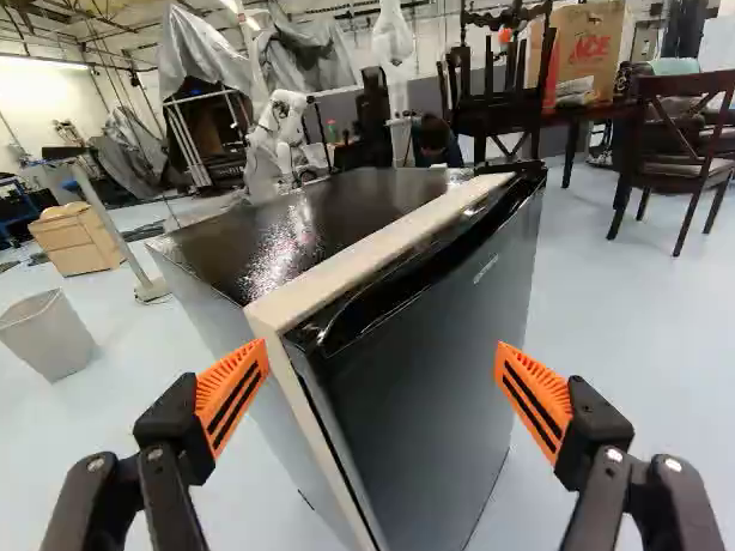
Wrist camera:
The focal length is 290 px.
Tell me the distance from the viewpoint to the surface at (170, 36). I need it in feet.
12.9 feet

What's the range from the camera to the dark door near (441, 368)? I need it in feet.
1.0 feet

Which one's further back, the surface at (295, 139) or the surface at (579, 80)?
the surface at (295, 139)

